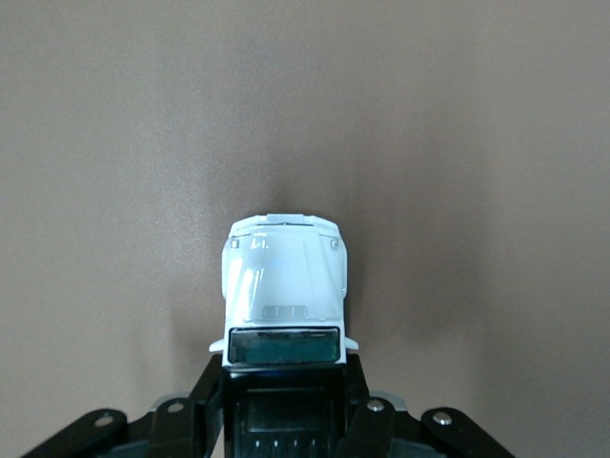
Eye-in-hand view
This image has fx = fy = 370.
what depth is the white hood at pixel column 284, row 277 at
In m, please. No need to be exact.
approx. 0.14 m
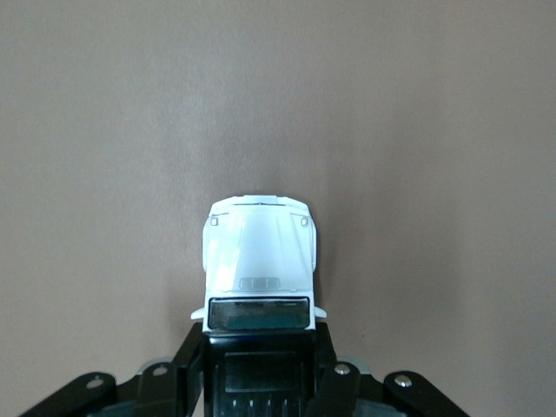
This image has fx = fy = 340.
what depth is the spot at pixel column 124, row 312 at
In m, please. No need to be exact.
approx. 0.17 m
